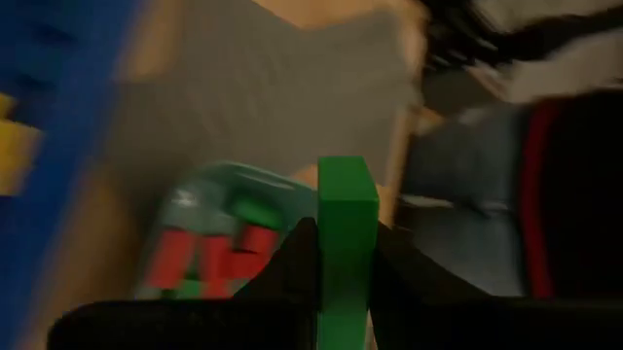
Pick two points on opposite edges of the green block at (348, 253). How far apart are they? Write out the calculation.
Real size ≈ 1.3 cm
Opposite edges: (322, 253), (372, 253)
Size in the image = 372 - 322 = 50 px
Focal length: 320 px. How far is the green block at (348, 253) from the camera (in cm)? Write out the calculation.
Depth = focal length × real size / size in the image = 320 × 1.3 / 50 = 8.3 cm
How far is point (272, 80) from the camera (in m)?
0.433
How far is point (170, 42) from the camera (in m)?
0.358
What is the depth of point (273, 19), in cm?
43.2
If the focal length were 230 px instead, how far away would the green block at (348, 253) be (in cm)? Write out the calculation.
Depth = focal length × real size / size in the image = 230 × 1.3 / 50 = 6.0 cm
